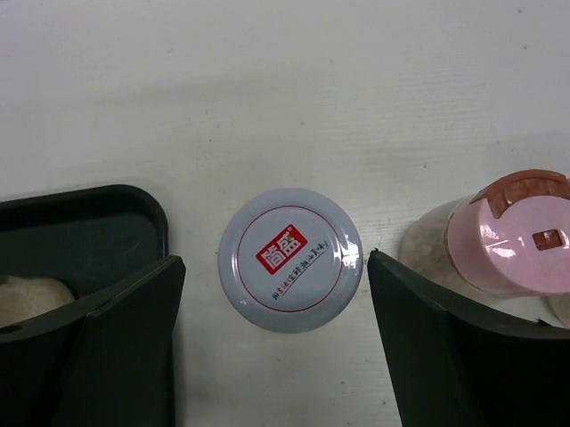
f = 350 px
the spot at pixel [151, 200] z-depth: 238 mm.
the spot at pixel [271, 231] depth estimate: 149 mm.
the spot at pixel [239, 148] ↔ the spot at pixel [299, 172] distance: 50 mm.
the spot at pixel [133, 13] camera depth: 303 mm.
the spot at pixel [299, 172] range from camera: 254 mm.
distance camera to the spot at pixel [542, 136]: 241 mm.
camera range to the spot at pixel [202, 179]: 261 mm.
the spot at pixel [239, 148] depth estimate: 264 mm.
